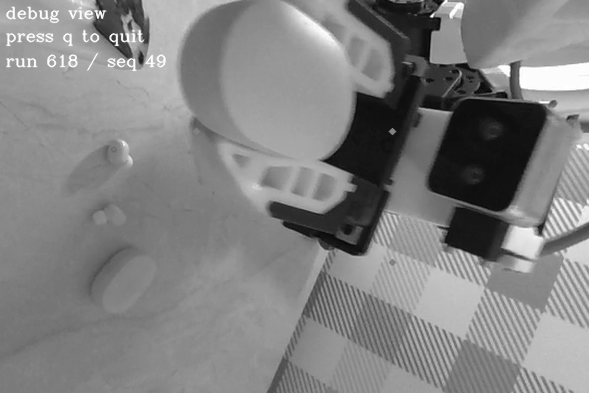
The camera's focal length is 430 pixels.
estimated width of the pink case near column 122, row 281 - 6 cm.
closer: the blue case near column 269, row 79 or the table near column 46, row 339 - The blue case.
